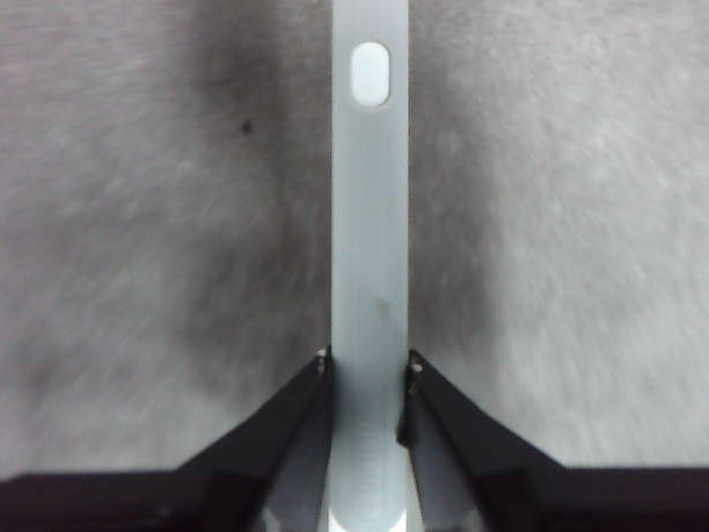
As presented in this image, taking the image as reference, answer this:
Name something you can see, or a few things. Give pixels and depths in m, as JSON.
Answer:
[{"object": "slim grey handle", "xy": [370, 215], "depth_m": 0.118}]

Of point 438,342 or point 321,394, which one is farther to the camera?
point 438,342

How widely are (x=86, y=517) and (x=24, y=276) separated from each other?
0.12 m

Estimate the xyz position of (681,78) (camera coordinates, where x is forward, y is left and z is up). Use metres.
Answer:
(0.185, -0.117, 0.067)

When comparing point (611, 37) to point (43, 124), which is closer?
point (43, 124)

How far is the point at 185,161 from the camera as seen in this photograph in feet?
0.54

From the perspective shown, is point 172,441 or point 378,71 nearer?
point 378,71

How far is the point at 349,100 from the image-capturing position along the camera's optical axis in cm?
11.8

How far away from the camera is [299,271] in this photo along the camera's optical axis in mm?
163

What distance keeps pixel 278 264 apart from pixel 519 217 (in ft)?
0.26

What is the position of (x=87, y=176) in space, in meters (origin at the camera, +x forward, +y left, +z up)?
(0.160, 0.080, 0.027)

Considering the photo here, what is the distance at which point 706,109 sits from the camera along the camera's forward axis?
0.18 m

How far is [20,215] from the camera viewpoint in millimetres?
157

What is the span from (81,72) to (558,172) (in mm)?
155

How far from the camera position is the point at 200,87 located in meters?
0.17

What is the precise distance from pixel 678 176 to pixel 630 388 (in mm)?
75

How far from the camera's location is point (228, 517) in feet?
0.21

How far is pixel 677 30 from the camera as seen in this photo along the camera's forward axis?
0.19 metres
